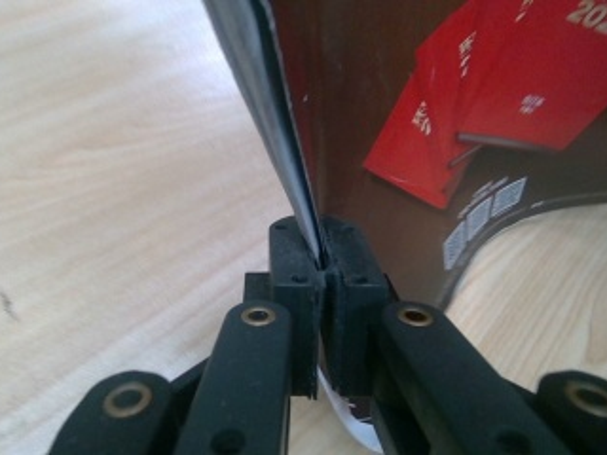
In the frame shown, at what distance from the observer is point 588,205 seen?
0.777 feet

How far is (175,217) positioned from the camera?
197 millimetres

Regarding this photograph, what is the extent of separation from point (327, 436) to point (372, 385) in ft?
0.29

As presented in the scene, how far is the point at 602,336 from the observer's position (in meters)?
0.20

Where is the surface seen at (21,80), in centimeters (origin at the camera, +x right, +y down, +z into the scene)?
(-16.7, -8.8, 22.9)

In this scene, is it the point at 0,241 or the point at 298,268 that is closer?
the point at 298,268

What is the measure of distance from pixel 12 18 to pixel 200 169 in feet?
0.60

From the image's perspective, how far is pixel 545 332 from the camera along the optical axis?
191 mm

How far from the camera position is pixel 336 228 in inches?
4.13

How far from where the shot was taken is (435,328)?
0.07 m

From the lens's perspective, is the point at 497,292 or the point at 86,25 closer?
the point at 497,292

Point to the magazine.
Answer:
(473, 124)

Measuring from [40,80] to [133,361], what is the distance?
0.596ft

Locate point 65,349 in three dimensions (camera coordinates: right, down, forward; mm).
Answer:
(-96, 50, 158)

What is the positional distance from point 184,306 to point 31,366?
63mm

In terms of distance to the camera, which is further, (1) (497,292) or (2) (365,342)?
(1) (497,292)

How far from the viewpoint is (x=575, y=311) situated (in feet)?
0.65

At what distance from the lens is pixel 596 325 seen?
0.647 ft
